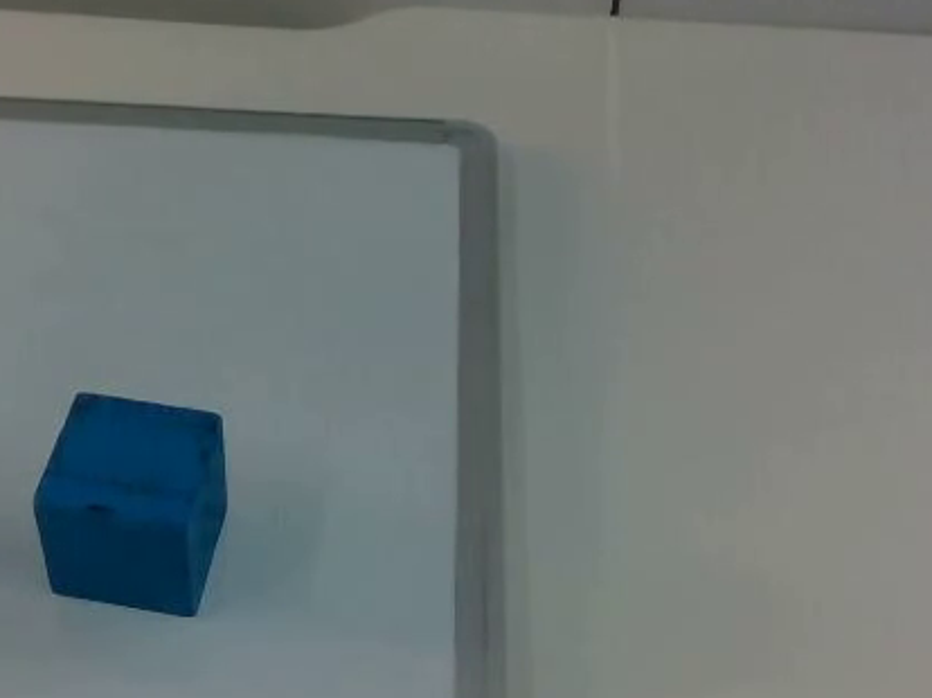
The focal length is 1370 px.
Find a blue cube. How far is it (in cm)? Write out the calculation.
Pixel: (131, 500)
Edge pixels: (113, 601), (148, 404)
Size in the image = sqrt((148 - 113)^2 + (601 - 404)^2) = 200 px
Physical size ≈ 6.7 cm
Distance = focal length * physical size / size in the image = 1370 * 6.7 / 200 = 45.9 cm
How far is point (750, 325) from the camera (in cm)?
55.9
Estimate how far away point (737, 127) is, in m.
0.65
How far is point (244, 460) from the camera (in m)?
0.51
